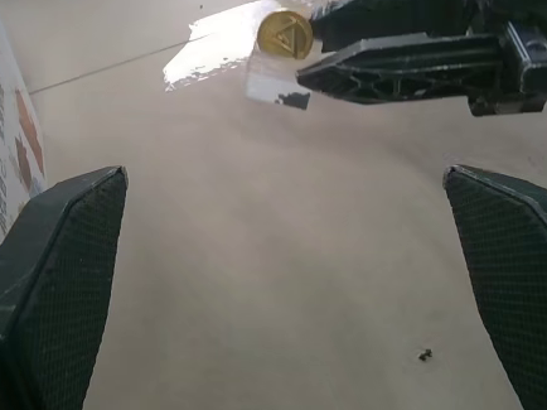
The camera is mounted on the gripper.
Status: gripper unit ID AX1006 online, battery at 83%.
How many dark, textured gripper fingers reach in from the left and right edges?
There are two, one on each side.
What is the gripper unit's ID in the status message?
The gripper unit's ID is AX1006.
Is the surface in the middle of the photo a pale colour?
Yes, the surface in the middle is a pale beige-grey.
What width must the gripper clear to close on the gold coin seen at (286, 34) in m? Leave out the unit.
0.025
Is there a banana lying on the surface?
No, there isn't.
